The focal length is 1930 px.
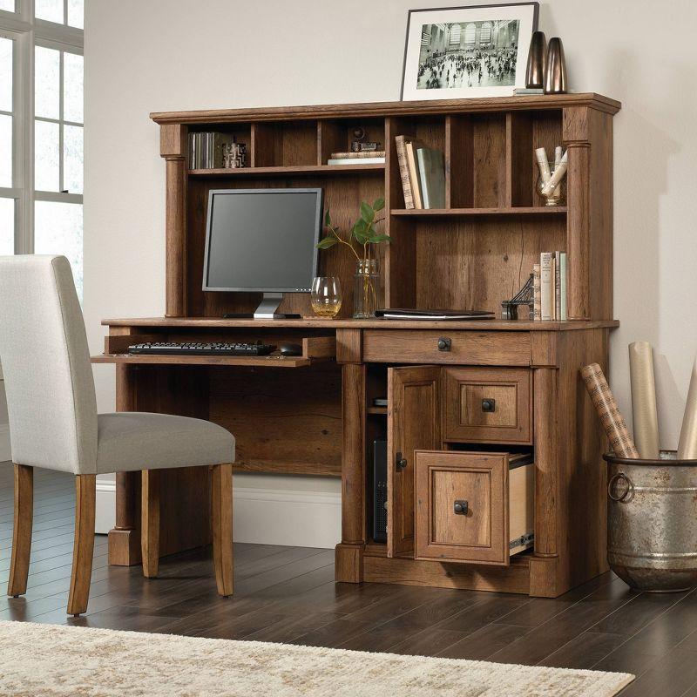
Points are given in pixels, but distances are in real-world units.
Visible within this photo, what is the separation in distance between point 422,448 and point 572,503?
48 cm

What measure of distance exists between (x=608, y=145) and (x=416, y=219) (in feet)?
2.46

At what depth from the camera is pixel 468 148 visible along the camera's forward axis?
21.3ft

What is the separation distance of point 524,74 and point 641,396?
1.12 metres

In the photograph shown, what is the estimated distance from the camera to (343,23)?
22.4 feet

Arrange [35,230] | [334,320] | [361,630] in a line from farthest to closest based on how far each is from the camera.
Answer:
[35,230]
[334,320]
[361,630]

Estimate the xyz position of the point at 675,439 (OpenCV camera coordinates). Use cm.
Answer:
(105, 29, 619)

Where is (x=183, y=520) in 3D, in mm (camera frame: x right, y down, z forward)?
(-571, 595, 6694)

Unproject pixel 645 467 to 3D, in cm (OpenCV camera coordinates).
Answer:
(85, 34, 553)

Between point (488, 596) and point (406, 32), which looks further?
point (406, 32)

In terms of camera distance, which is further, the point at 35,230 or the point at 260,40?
the point at 35,230

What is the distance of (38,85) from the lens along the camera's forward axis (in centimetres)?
1097

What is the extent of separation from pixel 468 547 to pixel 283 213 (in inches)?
66.2

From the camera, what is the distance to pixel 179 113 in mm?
6751

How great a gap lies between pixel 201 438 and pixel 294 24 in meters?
2.07

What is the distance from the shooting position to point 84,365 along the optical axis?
16.8ft

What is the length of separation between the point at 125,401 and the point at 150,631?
1.60 metres

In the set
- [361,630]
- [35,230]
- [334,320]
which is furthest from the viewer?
[35,230]

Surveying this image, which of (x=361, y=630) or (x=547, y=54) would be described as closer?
(x=361, y=630)

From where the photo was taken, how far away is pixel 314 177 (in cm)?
687

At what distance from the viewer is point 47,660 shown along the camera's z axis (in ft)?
14.2

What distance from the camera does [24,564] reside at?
17.9 ft

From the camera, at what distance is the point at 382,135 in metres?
6.73
